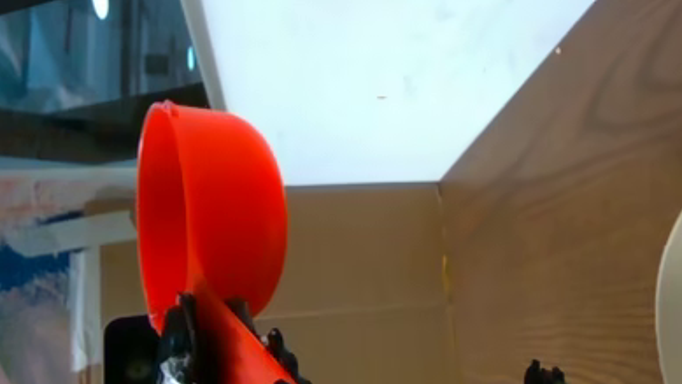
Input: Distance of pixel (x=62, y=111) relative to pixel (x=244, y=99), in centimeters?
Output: 28.6
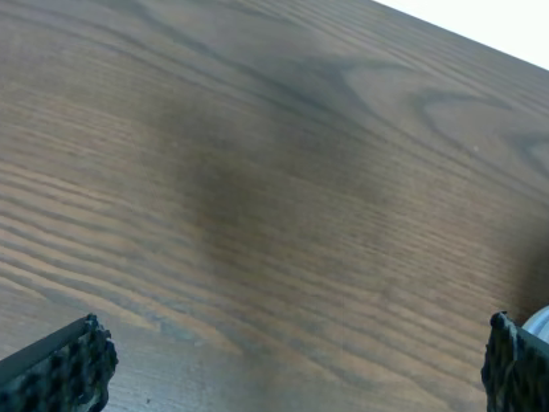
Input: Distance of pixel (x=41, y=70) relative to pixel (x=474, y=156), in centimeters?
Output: 37.1
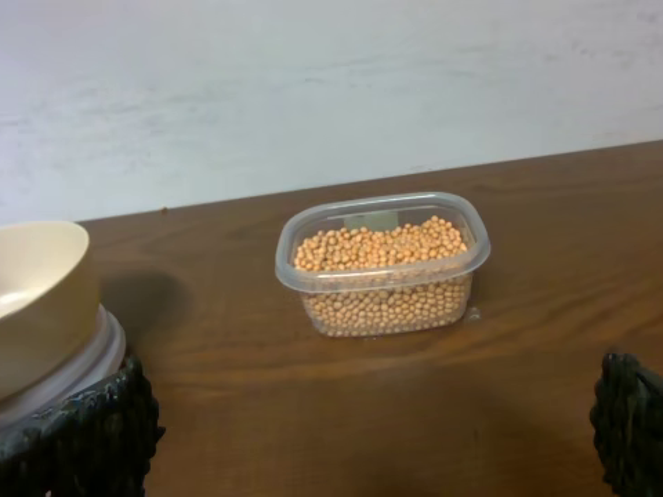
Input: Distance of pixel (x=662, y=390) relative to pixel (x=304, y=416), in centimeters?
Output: 25.6
